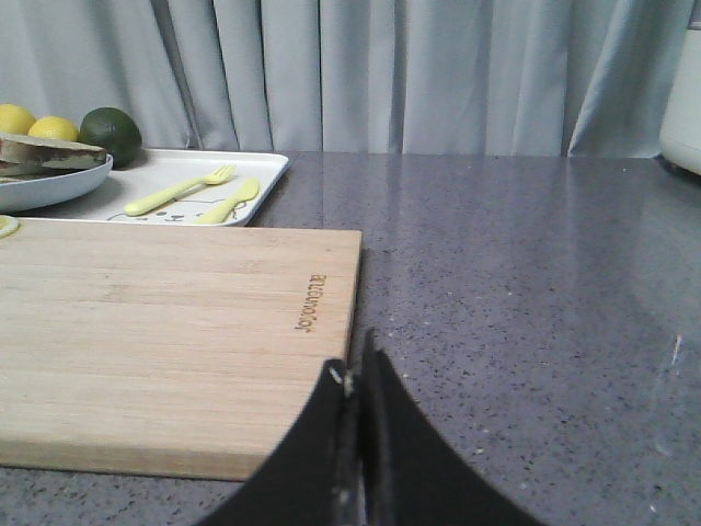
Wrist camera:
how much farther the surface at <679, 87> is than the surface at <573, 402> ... 339 mm.
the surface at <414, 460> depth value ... 74 mm.
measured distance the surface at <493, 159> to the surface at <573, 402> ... 514 mm.
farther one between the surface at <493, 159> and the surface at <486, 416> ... The surface at <493, 159>.
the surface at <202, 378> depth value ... 249 mm.
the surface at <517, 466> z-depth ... 224 mm.
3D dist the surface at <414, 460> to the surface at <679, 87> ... 672 mm.
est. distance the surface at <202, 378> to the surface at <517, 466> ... 143 mm.
